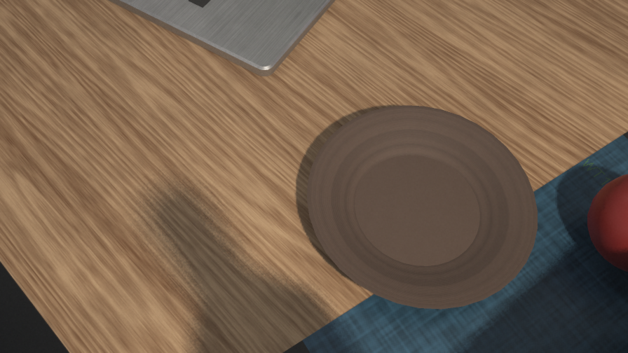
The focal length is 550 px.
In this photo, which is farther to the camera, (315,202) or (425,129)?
(425,129)

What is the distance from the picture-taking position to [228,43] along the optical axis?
1.567 ft

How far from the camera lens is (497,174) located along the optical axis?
417mm

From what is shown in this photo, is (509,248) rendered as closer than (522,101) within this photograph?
Yes

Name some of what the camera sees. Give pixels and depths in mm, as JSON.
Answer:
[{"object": "plate", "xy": [422, 206], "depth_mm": 411}]

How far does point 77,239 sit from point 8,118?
13.0cm

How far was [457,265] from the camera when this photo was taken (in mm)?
385

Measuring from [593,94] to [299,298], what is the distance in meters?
0.31

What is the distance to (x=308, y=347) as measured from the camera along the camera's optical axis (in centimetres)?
35.9

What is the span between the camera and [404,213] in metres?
0.41

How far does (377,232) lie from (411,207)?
0.03 m

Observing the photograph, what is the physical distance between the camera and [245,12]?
49.8cm

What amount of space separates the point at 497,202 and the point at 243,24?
0.26 metres

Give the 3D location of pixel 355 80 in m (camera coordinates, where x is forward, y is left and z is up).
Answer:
(0.477, -0.035, 0.082)

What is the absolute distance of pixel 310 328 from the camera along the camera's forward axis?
366mm

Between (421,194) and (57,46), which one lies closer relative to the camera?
(421,194)

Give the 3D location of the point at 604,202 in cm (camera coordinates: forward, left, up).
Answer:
(37.1, -19.5, -1.8)

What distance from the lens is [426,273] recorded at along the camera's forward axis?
38.0 cm
